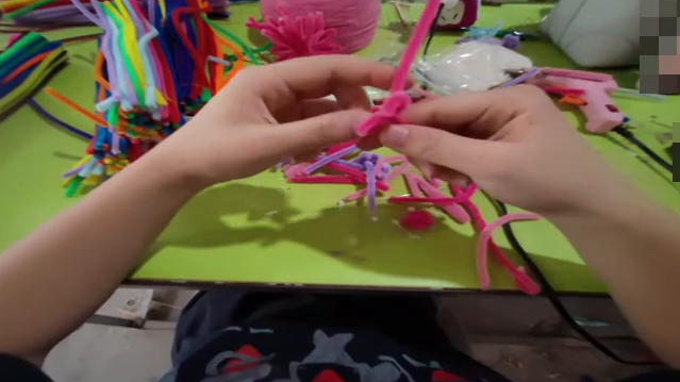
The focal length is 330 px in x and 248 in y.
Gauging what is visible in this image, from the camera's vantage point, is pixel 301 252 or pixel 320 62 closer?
pixel 320 62

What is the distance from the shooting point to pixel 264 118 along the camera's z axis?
181 mm

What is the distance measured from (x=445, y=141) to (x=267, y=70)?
101 mm

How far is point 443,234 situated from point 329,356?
169mm

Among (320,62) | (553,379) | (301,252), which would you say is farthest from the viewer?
(553,379)

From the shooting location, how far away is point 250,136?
170 mm

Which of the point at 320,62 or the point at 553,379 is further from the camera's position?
the point at 553,379

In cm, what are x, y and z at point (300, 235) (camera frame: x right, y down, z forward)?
(-3.2, 4.8, 26.7)

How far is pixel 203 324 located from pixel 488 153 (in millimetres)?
390

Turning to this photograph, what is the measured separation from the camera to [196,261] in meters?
0.247

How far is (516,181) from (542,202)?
0.064 ft

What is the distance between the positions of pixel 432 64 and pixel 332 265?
351 mm

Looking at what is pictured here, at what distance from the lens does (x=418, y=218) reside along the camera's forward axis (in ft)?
0.939

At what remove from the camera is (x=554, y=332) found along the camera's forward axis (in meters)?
1.044

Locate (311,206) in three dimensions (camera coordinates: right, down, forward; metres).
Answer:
(-0.026, 0.019, 0.290)

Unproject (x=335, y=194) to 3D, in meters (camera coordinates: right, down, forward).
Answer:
(-0.005, 0.006, 0.301)

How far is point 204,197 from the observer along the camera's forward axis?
293mm

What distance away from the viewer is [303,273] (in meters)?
0.245

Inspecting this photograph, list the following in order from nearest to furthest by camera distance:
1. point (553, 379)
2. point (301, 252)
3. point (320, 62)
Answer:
point (320, 62) → point (301, 252) → point (553, 379)

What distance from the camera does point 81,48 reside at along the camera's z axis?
45.8cm

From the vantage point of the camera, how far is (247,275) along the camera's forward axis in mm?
241

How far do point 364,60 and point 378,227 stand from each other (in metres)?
0.160
